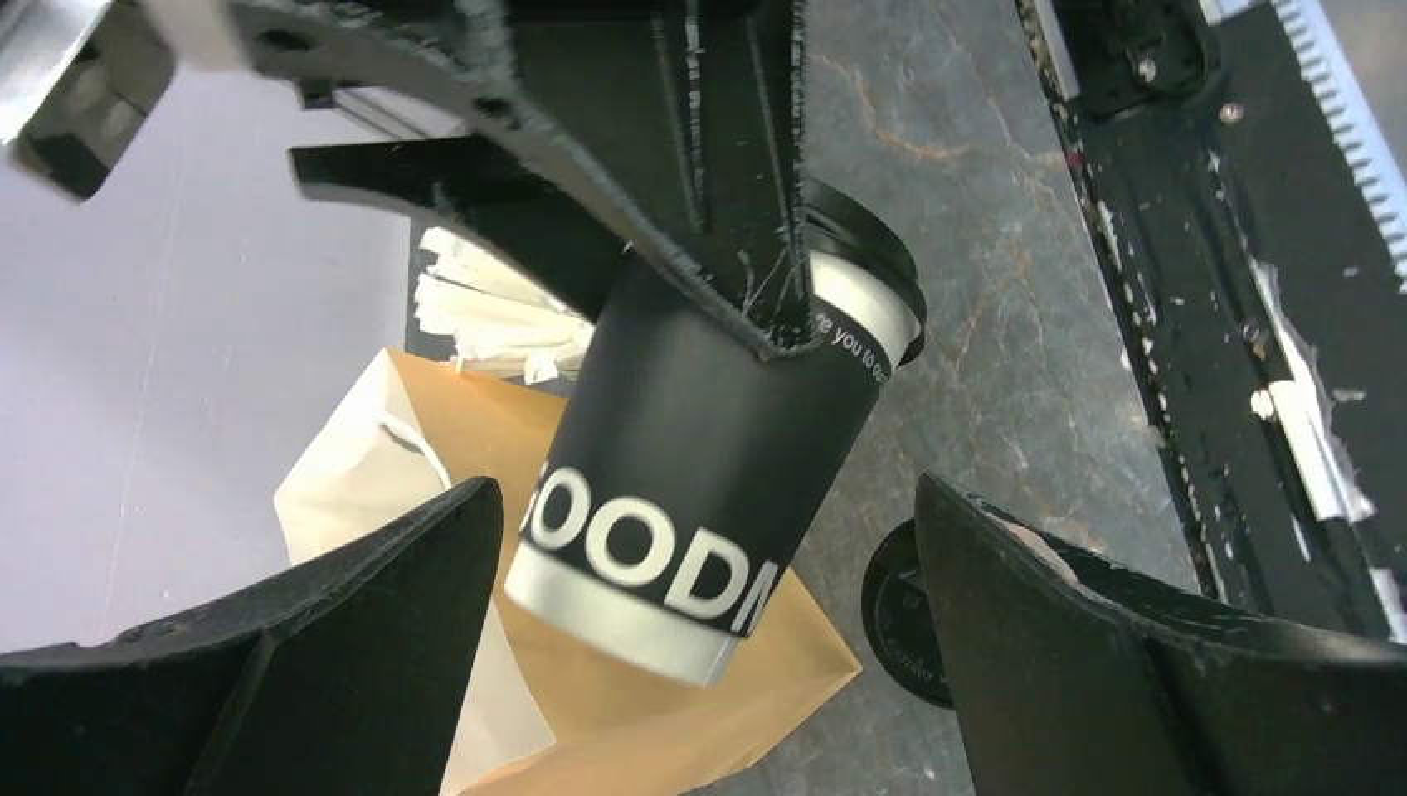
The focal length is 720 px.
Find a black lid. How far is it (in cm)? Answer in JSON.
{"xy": [901, 634], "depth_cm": 33.1}
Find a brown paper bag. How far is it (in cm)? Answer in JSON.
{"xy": [657, 737], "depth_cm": 30.7}
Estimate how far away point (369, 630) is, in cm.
9.0
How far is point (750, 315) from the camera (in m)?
0.152
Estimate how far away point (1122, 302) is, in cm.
41.6
